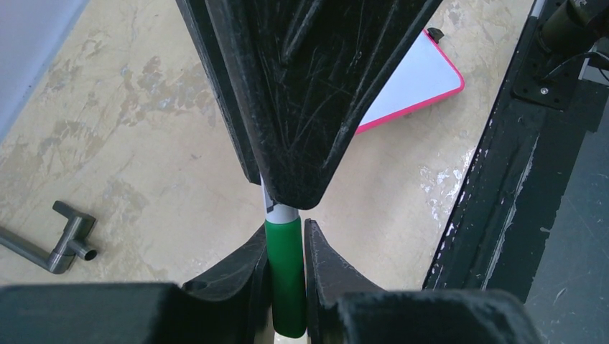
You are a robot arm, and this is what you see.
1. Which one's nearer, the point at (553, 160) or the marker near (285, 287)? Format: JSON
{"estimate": "marker near (285, 287)"}
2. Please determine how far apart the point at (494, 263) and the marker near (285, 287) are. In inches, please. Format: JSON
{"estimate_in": 14.8}
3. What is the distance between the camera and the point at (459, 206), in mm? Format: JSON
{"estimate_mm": 404}
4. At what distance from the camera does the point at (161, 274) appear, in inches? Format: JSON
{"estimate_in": 17.3}
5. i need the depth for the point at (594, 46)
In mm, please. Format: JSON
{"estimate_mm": 400}
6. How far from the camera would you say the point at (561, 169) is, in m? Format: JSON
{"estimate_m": 0.392}
